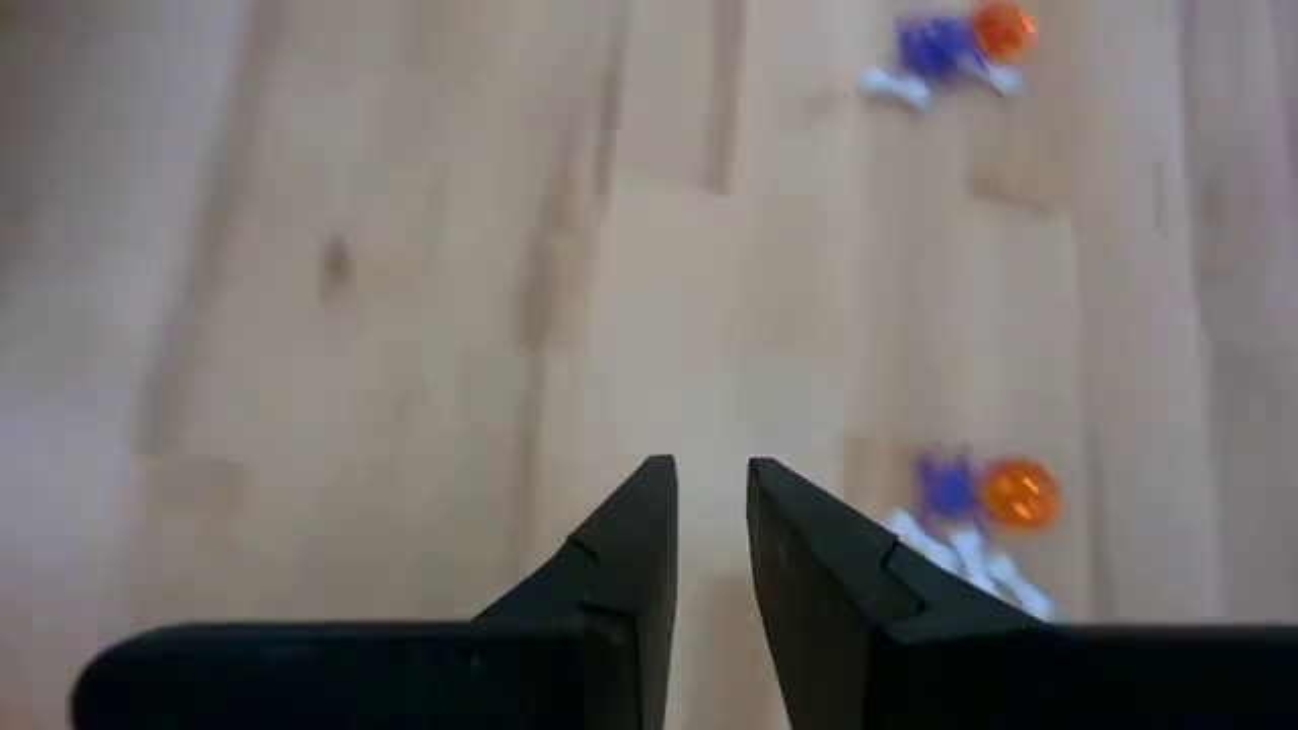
Q: Turn this picture through a full turn: is the orange pumpkin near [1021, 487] then on the left or right of it?
A. left B. right
A: B
Q: A card covers exactly one half of the image, left or right. Which half must it be if the orange pumpkin is showing?
A. left B. right
A: A
